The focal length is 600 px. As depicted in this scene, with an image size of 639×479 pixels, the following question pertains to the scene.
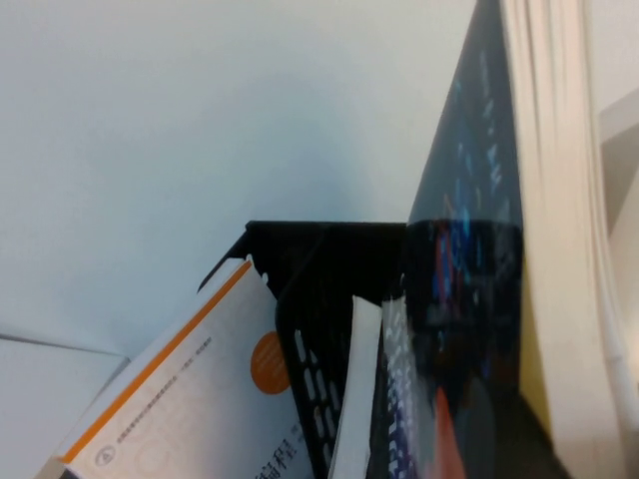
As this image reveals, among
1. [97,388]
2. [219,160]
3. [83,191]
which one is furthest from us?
[97,388]

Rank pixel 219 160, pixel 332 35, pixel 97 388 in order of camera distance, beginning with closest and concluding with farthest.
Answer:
pixel 332 35 → pixel 219 160 → pixel 97 388

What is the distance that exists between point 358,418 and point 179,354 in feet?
0.53

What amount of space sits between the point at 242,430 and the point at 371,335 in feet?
0.54

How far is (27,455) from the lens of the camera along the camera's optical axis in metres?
0.82

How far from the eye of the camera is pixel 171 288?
0.69 m

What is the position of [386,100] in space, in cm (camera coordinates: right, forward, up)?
(4.8, 42.0, 10.6)

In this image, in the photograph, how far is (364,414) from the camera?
13.05 inches

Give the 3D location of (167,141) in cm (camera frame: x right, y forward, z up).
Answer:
(-12.6, 51.2, 9.4)

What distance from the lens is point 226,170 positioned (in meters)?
0.51

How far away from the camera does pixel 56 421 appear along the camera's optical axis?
850mm

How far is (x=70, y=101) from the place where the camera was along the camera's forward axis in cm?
53.1

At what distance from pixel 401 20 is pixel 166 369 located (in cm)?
28.4

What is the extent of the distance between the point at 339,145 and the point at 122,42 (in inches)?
7.34

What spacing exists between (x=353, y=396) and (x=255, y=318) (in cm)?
15.7

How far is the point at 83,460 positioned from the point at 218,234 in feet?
0.81

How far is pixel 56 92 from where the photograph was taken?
0.53 m

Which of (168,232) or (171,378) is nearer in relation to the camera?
(171,378)

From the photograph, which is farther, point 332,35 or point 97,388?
point 97,388

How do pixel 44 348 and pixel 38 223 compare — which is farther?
pixel 44 348

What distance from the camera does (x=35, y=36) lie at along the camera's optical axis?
1.649 ft

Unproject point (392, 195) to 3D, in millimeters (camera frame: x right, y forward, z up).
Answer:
(58, 462, 44)

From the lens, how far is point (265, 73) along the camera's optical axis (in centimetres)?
43.7
